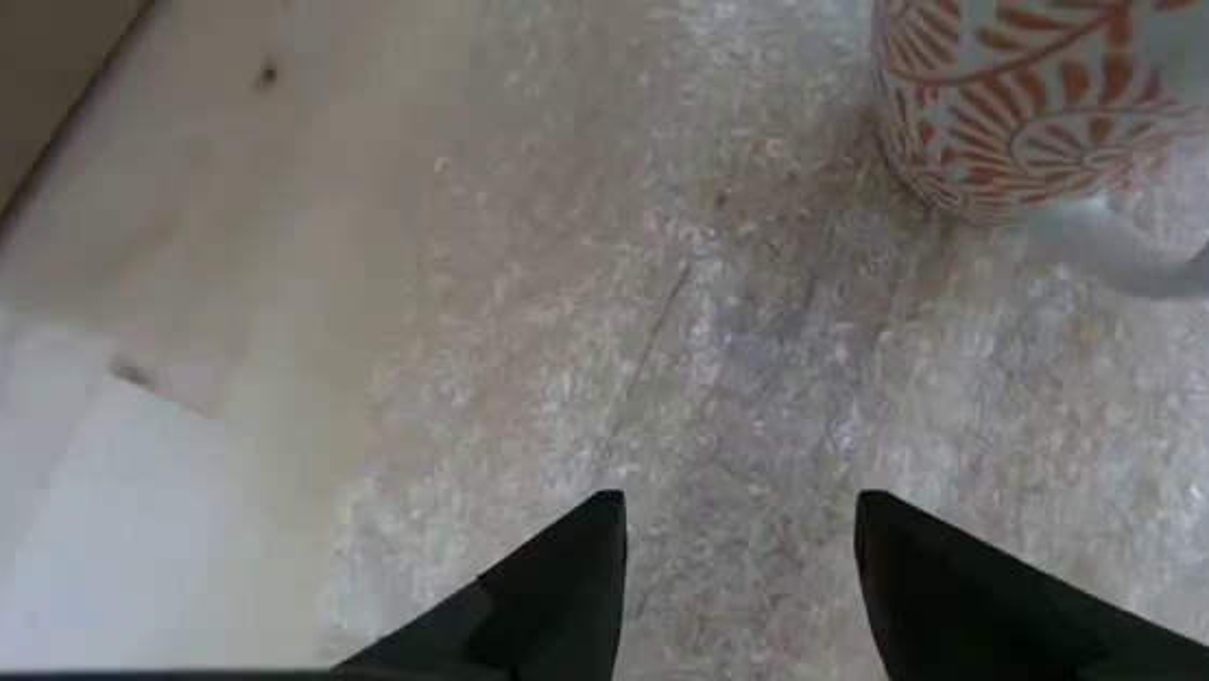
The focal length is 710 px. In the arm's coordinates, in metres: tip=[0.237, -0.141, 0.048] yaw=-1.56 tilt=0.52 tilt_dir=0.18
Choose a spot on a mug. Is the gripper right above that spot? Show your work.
Mug: at (1044, 94)
Where the gripper would land: (751, 520)
Gap right in the image ~ 0.044 m
Gap up in the image ~ 0.062 m
Image right, in the arm's axes = (cos(yaw), sin(yaw)) = (cos(-1.56), sin(-1.56)) = (0.011, -1.000)
Image up, in the arm's axes = (-sin(yaw), cos(yaw)) = (1.000, 0.011)
Move = gap right * image right + gap up * image up = 0.044 * (0.011, -1.000) + 0.062 * (1.000, 0.011) = (0.062, -0.043) m
Target = tip + move = (0.237, -0.141) + (0.062, -0.043) = (0.299, -0.184) m
Distance to move = sqrt(0.062**2 + (-0.043)**2) = 0.075 m
Lined up (within 0.02 m)? 0.075 >= 0.02, so no
